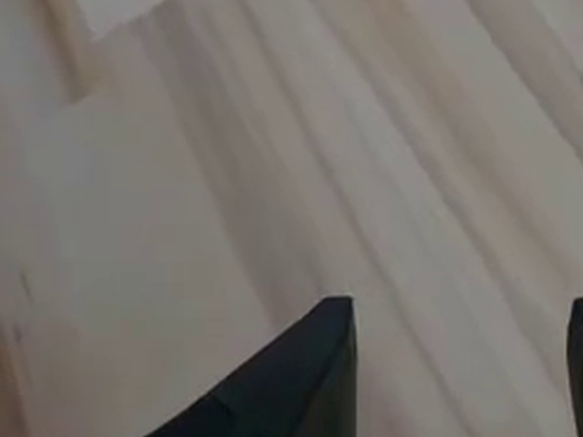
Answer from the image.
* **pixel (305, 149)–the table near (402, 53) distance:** 6.3 cm
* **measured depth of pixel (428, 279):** 31.0 cm
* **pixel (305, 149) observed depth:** 34.1 cm
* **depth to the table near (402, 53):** 34.4 cm
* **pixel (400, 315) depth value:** 30.9 cm
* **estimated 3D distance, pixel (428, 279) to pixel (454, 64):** 9.9 cm
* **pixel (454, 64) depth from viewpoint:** 33.6 cm
